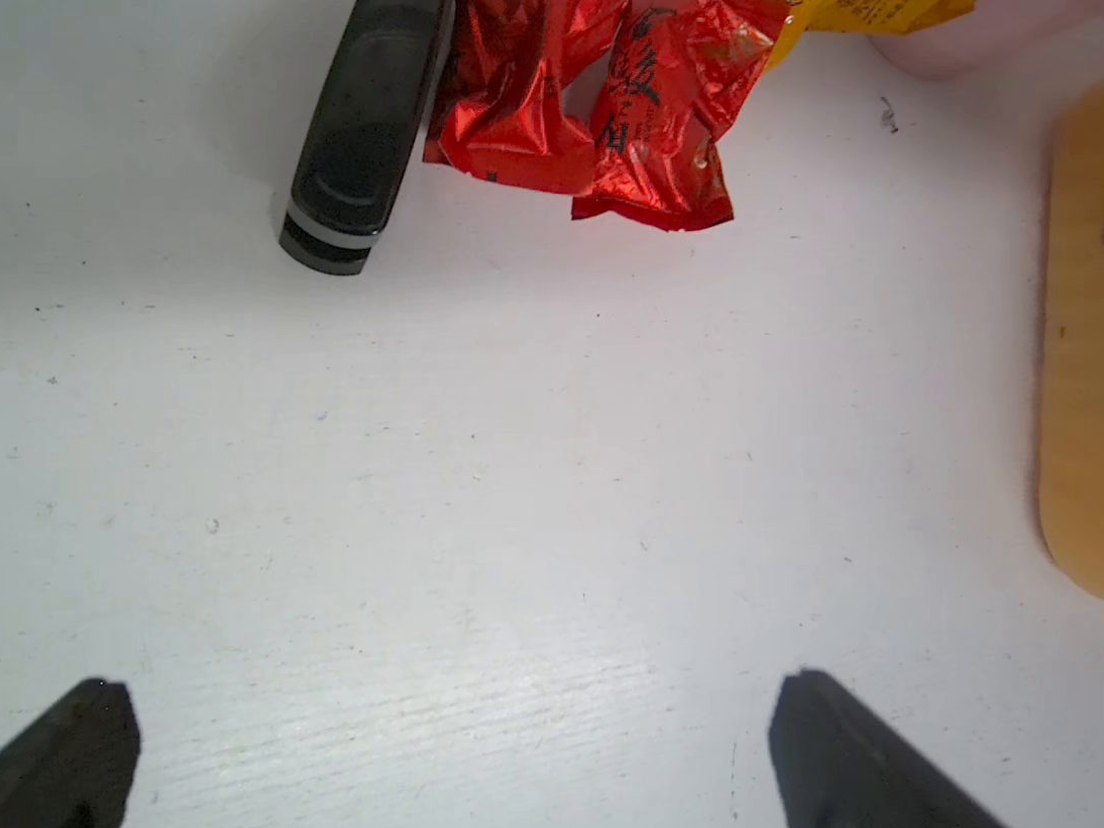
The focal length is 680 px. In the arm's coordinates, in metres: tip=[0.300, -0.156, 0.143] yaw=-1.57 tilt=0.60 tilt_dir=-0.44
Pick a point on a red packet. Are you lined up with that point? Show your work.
Red packet: at (541, 17)
Spot straight below the gripper: (349, 512)
Error right in the picture ≈ 0.052 m
Error up in the picture ≈ 0.144 m
Picture right, in the arm's axes = (cos(yaw), sin(yaw)) = (cos(-1.57), sin(-1.57)) = (0.001, -1.000)
Picture up, in the arm's axes = (-sin(yaw), cos(yaw)) = (1.000, 0.001)
Move = error right × picture right + error up × picture up = 0.052 × (0.001, -1.000) + 0.144 × (1.000, 0.001) = (0.144, -0.052) m
Goal = tip + move = (0.300, -0.156) + (0.144, -0.052) = (0.444, -0.208) m
Distance to move = √(0.144² + (-0.052)²) = 0.153 m
Lined up (within 0.02 m)? 0.153 ≥ 0.02, so no
